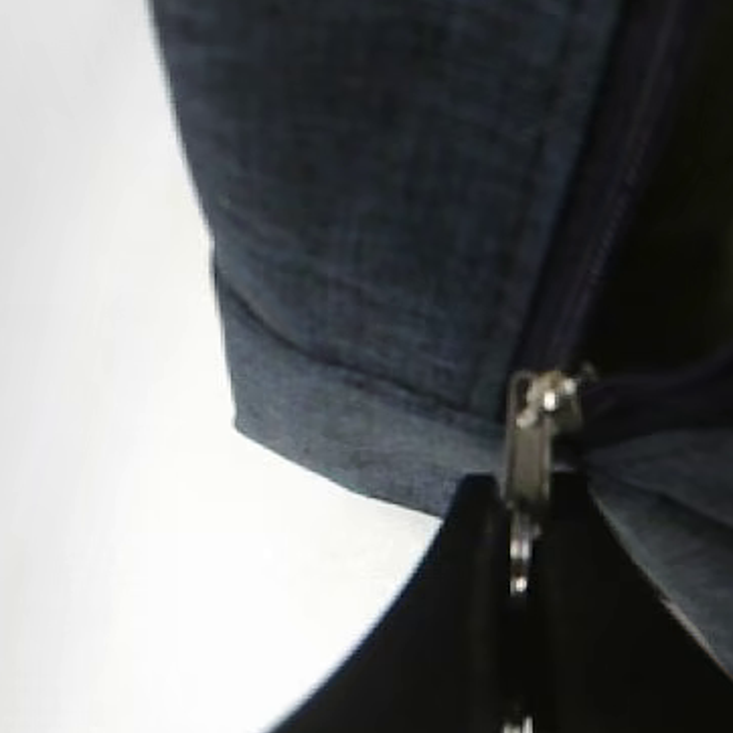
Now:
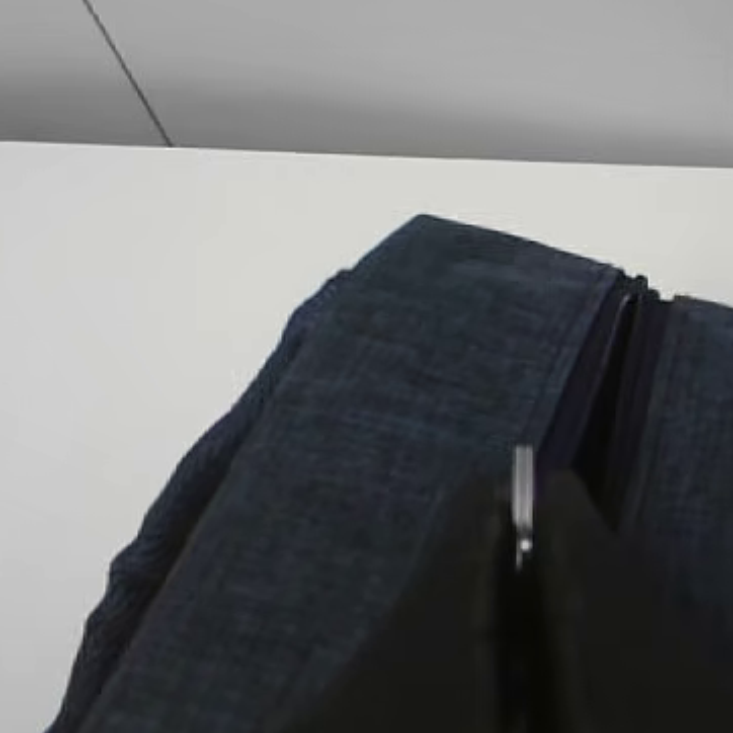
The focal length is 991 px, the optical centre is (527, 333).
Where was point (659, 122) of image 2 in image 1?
out of view
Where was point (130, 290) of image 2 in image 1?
out of view
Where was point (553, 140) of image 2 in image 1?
out of view
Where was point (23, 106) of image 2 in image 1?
out of view
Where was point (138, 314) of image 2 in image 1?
out of view
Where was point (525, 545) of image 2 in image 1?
on the gripper
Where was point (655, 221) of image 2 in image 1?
out of view
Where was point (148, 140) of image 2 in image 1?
out of view
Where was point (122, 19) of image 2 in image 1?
out of view
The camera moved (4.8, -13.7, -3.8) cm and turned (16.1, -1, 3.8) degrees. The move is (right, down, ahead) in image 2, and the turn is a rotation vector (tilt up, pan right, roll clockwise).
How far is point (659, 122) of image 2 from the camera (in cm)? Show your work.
Match in image 1: out of view, so can't triangulate
Depth by eye ~ 47.7 cm
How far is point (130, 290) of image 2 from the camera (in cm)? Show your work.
Match in image 1: out of view, so can't triangulate
Depth by eye ~ 47.1 cm
